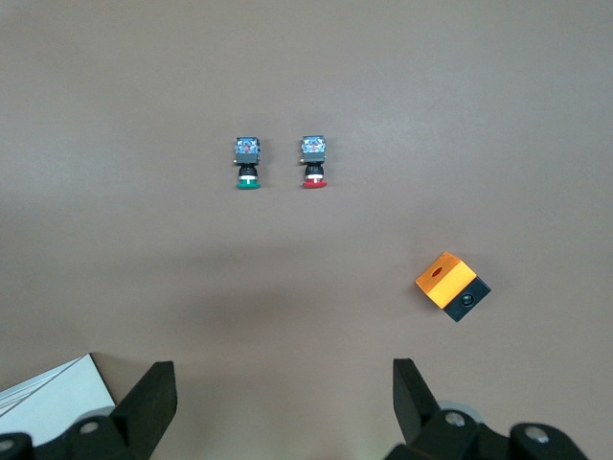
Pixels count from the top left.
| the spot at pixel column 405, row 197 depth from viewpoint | 24 inches |
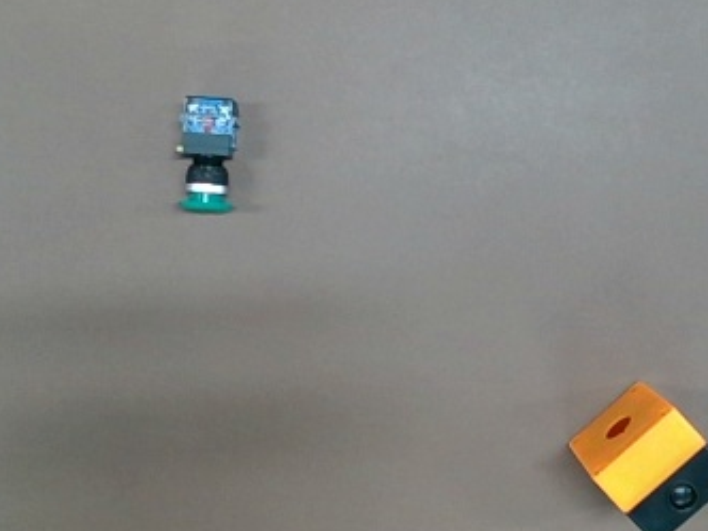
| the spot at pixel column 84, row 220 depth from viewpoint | 24 inches |
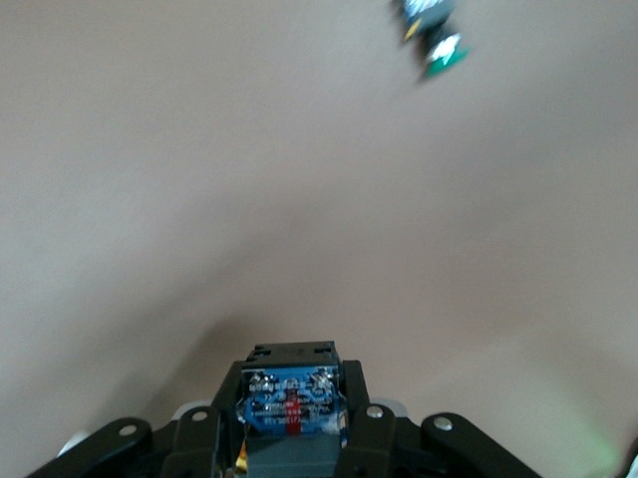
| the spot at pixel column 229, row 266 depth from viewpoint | 16 inches |
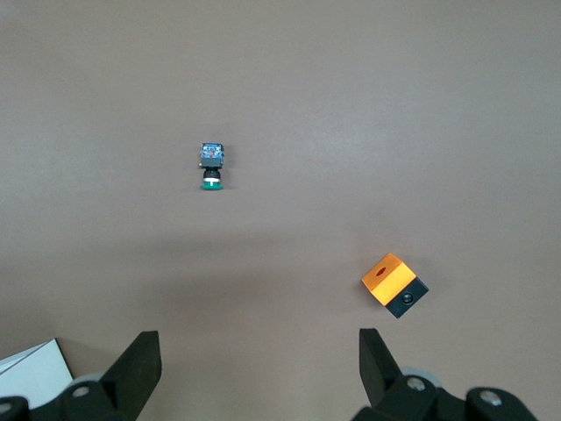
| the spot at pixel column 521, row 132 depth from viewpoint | 23 inches |
